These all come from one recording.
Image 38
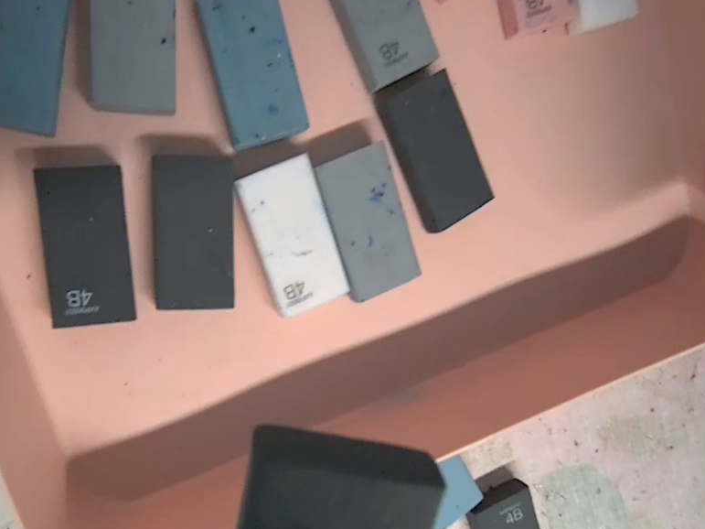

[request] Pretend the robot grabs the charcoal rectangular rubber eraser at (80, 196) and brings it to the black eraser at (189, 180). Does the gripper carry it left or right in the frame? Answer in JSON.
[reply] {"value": "right"}
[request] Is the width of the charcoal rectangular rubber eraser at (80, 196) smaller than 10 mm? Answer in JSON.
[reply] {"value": false}
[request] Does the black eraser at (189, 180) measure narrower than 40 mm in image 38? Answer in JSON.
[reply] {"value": true}
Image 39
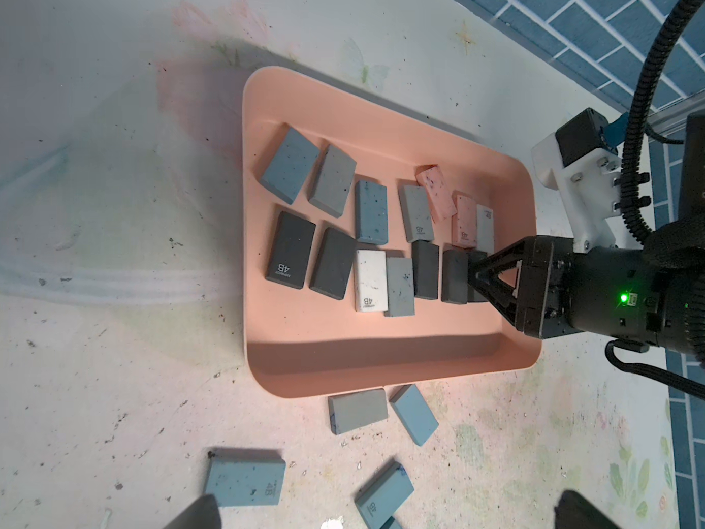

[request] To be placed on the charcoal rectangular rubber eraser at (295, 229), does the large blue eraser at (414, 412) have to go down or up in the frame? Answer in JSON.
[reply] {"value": "up"}
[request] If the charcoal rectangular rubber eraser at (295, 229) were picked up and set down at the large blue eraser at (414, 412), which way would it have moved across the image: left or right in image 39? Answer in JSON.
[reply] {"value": "right"}
